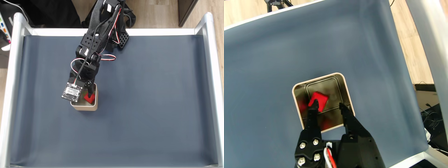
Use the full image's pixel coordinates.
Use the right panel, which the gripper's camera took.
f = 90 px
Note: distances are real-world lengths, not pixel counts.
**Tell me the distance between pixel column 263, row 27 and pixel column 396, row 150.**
43.1 cm

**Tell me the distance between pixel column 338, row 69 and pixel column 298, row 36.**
12.1 cm

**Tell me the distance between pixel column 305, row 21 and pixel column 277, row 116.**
22.8 cm

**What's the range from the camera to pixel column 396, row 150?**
21.9 cm

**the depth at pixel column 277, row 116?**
19.8 cm

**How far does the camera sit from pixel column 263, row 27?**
18.2 cm

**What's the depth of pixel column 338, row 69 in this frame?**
21.2 cm

